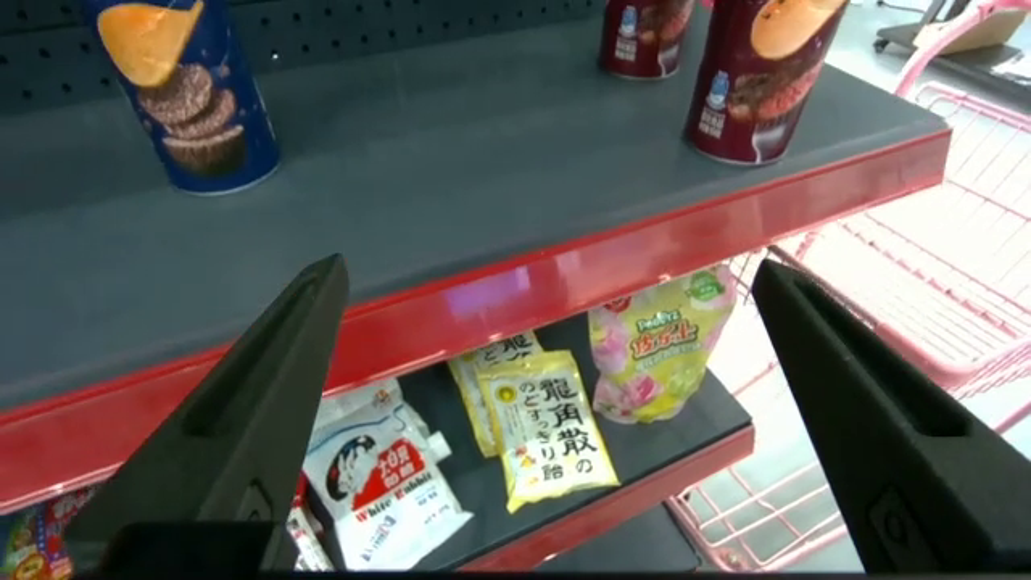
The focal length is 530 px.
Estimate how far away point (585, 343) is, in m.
0.749
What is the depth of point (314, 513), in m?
0.574
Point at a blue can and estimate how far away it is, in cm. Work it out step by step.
Position in the image: (169, 42)
Edges: (136, 108), (242, 55)
Size in the image = sqrt((242 - 136)^2 + (108 - 55)^2) = 119 px
Physical size ≈ 6.2 cm
Distance = focal length * physical size / size in the image = 530 * 6.2 / 119 = 27.6 cm
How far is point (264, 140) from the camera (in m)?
0.317
